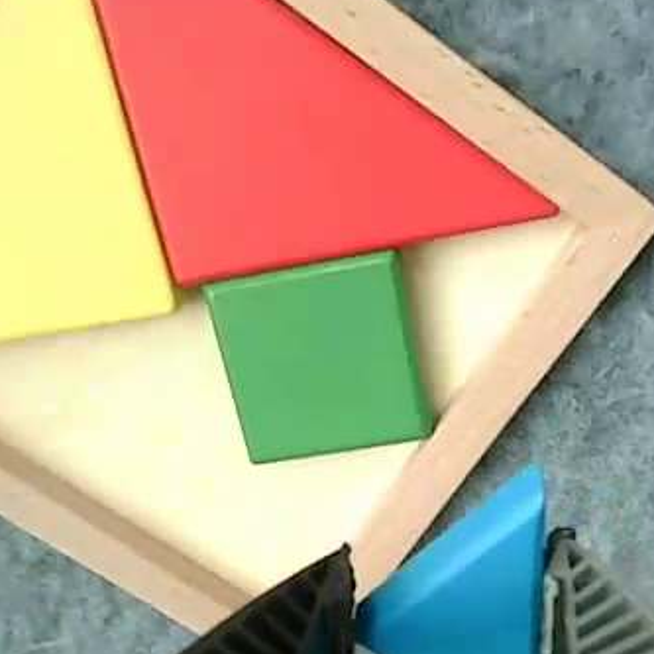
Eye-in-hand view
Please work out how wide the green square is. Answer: 1.4 inches
